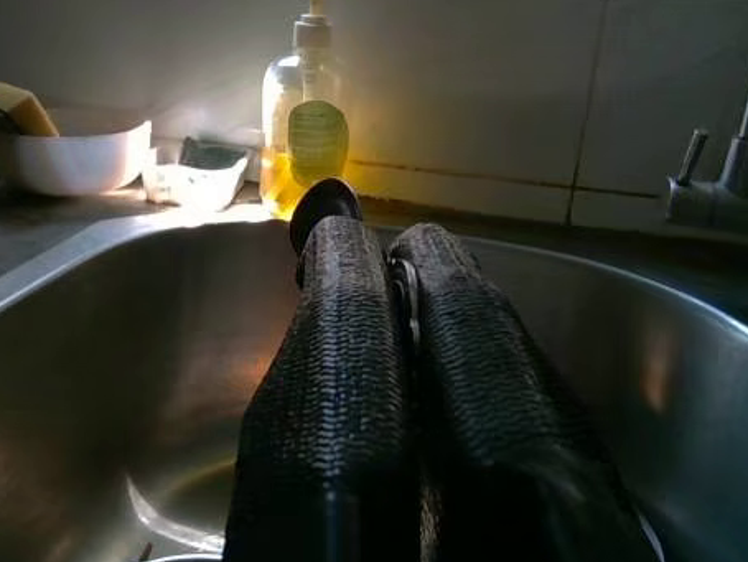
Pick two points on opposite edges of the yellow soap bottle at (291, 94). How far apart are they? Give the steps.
Real span ≈ 6.2 cm
Opposite edges: (262, 94), (340, 96)
Span in pixels = √((340 − 262)² + (96 − 94)²) = 78 px
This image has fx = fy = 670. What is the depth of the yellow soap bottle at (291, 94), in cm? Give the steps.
Distance = focal length × real span / span in pixels = 670 × 6.2 / 78 = 53.3 cm
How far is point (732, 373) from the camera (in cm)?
41.0
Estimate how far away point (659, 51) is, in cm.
51.7
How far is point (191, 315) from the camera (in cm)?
51.8
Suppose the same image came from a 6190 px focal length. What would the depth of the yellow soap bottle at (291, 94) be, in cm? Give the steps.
Distance = focal length × real span / span in pixels = 6190 × 6.2 / 78 = 492.0 cm
